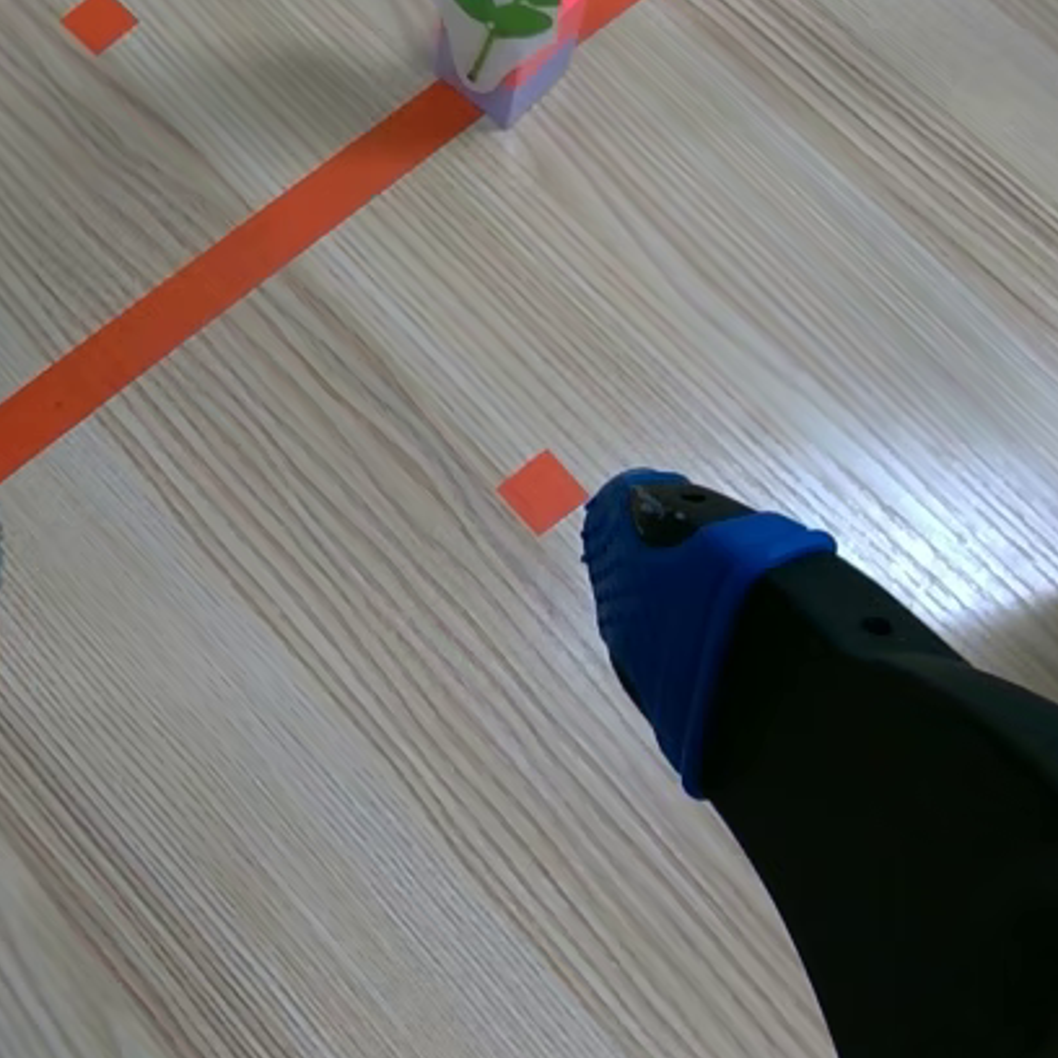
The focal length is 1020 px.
What's the actual width across the small orange square at pixel 540,491, in centimetres? Round it. Leave out the unit.
2
